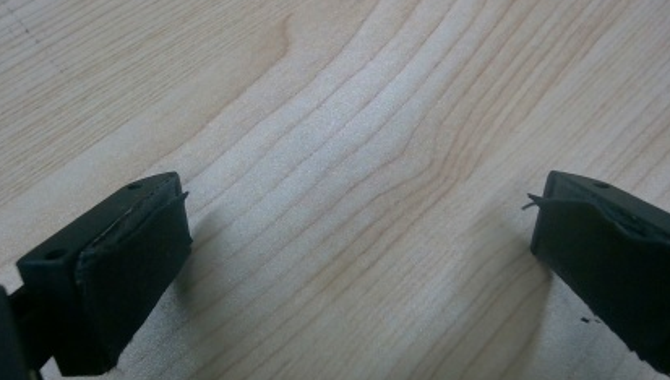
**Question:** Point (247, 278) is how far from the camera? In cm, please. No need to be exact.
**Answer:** approx. 10 centimetres

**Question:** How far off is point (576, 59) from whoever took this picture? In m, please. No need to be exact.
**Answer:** approx. 0.12 metres

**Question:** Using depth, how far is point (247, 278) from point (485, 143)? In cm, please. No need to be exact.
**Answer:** approx. 8 centimetres

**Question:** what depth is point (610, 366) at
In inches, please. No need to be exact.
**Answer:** approx. 3 inches

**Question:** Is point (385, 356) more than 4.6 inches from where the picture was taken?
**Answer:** no

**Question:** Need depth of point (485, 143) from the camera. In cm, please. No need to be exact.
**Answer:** approx. 11 centimetres

